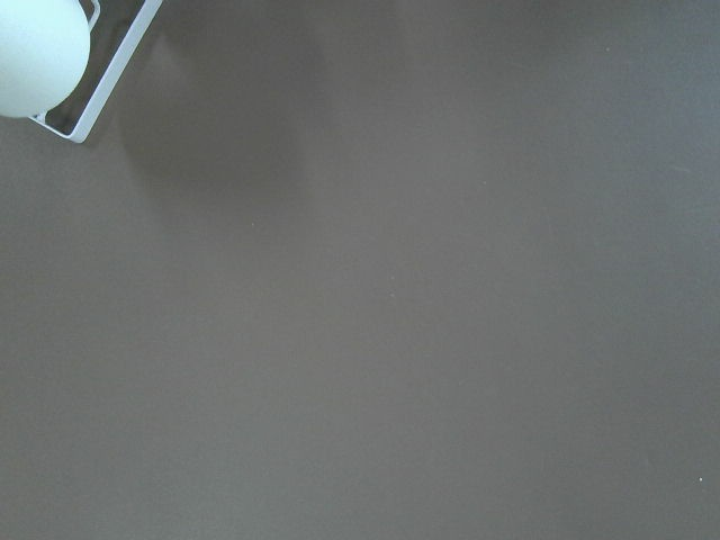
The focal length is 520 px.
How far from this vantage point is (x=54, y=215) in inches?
13.64

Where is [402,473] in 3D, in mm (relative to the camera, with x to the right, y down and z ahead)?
(27, 131, 342)

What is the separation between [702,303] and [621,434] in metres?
0.10

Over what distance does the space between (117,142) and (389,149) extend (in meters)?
0.18

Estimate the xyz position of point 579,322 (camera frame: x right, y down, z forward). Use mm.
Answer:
(142, 32, 340)

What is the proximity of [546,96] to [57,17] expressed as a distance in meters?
0.28

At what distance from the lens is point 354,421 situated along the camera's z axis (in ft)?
1.12

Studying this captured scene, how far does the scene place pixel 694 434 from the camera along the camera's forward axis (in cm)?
33.8

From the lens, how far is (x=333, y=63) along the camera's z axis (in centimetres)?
34.2

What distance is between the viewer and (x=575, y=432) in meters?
0.34

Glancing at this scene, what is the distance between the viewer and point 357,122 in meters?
0.34

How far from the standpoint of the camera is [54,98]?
0.828 feet

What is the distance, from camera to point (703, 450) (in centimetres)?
33.8

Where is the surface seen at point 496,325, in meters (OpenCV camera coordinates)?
(0.089, 0.034, 0.341)

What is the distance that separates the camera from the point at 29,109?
24.9cm

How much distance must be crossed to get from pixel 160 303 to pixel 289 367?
9.5 cm

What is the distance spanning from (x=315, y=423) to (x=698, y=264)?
269 millimetres

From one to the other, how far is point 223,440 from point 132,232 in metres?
0.15
